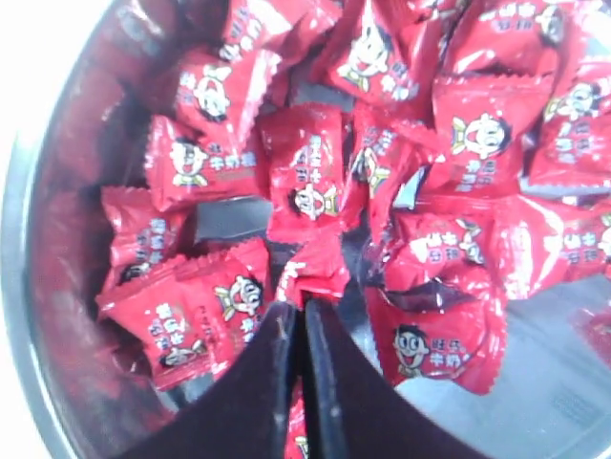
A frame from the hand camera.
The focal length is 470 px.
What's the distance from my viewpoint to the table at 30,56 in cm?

16.0

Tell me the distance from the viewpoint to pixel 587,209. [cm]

13.8

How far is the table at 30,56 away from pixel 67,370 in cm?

10.3

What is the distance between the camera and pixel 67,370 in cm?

14.2

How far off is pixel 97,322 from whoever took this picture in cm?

15.6

